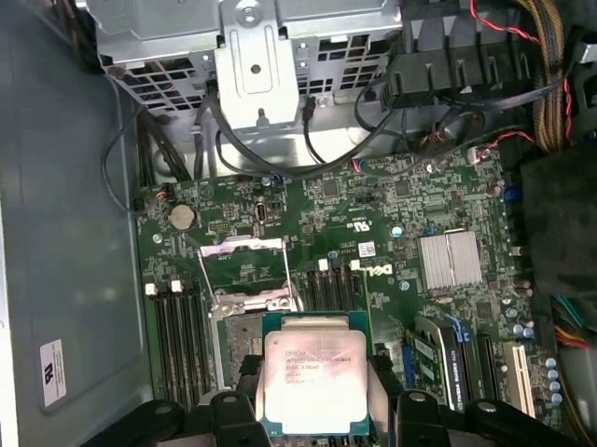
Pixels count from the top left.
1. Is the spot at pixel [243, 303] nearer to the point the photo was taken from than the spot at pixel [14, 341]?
no
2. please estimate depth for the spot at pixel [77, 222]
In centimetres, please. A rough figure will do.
approximately 23 cm
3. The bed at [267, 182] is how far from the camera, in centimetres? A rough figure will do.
not visible
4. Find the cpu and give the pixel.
[314, 373]
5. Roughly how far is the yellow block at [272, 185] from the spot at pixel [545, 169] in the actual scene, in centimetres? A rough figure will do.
not in this picture
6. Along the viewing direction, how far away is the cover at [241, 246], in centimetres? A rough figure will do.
approximately 30 cm
